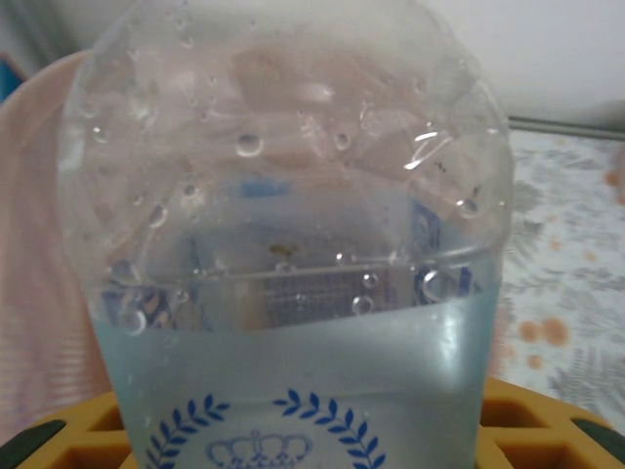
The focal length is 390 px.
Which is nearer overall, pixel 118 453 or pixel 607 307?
pixel 118 453

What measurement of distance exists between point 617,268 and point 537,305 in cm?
16.2

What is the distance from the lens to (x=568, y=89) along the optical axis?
0.63 m

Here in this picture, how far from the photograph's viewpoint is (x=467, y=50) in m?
0.55

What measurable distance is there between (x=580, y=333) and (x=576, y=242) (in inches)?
5.46

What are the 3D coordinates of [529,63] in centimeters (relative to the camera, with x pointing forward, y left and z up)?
(57.2, -33.3, 25.8)

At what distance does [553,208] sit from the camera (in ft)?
1.96

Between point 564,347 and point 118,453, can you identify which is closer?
point 118,453

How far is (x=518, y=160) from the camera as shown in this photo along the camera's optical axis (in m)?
0.62

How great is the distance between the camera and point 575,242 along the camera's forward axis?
58.3cm

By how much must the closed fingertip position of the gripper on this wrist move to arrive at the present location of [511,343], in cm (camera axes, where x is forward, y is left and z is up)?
(41.9, -27.1, -11.1)

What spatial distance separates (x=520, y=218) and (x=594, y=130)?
0.933 ft

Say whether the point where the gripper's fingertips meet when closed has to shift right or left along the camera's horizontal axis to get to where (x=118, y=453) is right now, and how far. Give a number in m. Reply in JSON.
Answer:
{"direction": "left", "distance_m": 0.031}

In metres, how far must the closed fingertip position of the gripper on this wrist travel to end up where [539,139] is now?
0.70

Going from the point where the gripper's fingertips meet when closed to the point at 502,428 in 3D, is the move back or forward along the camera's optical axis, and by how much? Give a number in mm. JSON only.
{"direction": "back", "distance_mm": 34}

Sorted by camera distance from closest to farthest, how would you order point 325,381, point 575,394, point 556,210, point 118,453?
point 325,381 → point 118,453 → point 575,394 → point 556,210

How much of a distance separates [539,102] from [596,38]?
130 millimetres

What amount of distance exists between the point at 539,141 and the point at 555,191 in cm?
9.3

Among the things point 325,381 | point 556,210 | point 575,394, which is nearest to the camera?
point 325,381

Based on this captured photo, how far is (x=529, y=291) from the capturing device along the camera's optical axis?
542mm

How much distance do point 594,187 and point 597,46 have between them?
0.704 ft

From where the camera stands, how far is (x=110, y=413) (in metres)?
0.07

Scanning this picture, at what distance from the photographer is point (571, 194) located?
24.08 inches

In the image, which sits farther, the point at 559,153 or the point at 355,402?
the point at 559,153

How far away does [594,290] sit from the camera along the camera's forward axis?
1.838ft

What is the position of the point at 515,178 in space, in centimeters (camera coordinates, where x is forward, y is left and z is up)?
(60.4, -32.7, 8.9)

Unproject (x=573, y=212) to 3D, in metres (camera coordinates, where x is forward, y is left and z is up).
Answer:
(0.601, -0.419, 0.035)
